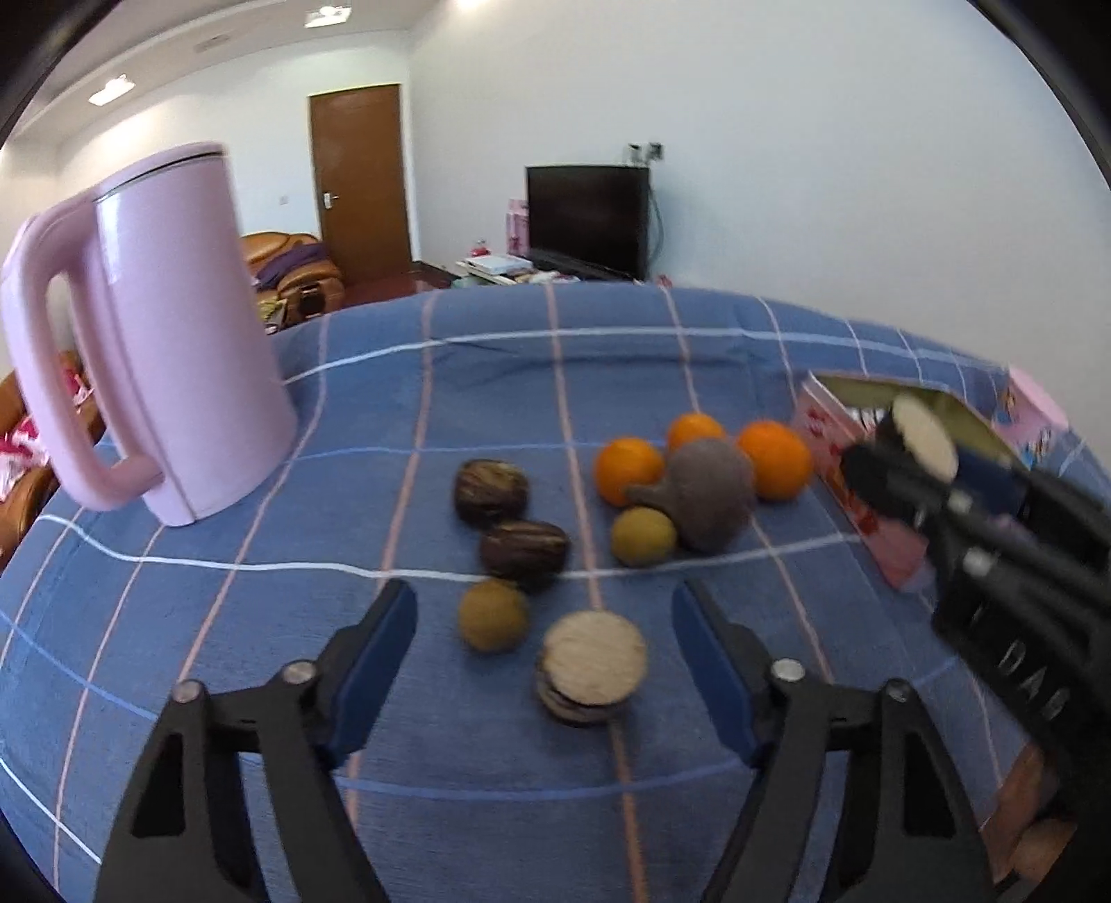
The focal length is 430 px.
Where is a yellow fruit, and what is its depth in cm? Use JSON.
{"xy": [642, 537], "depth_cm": 17.1}
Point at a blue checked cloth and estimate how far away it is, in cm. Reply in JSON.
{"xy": [472, 797], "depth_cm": 10.4}
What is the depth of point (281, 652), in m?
0.14
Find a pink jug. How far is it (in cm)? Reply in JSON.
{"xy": [214, 390], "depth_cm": 18.3}
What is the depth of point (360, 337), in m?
0.29
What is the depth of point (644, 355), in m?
0.28
